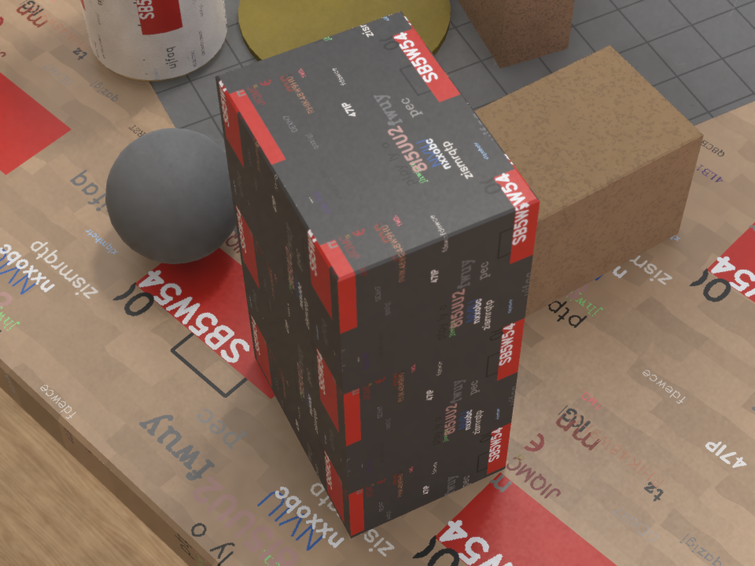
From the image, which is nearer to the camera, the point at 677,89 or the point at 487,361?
the point at 487,361

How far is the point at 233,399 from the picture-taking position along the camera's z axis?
576 mm

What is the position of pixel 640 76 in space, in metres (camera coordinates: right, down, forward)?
(0.108, -0.085, 0.590)

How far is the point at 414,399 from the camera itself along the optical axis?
0.480m

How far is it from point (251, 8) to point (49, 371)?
22.0 cm

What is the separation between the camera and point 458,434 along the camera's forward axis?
51.5 cm

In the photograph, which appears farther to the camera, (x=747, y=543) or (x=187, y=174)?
(x=187, y=174)

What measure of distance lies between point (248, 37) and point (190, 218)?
148mm

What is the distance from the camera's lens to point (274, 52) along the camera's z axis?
26.97 inches

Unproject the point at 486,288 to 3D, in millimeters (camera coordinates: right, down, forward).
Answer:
(34, 2, 447)

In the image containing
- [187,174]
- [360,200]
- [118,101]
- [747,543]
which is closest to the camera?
[360,200]

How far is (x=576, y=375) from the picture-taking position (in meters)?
0.581

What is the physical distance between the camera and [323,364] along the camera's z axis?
0.467 meters

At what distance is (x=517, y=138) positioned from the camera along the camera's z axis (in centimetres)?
57.0

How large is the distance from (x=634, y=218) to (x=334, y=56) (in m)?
0.182

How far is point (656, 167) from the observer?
568mm

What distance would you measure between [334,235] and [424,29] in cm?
30.0
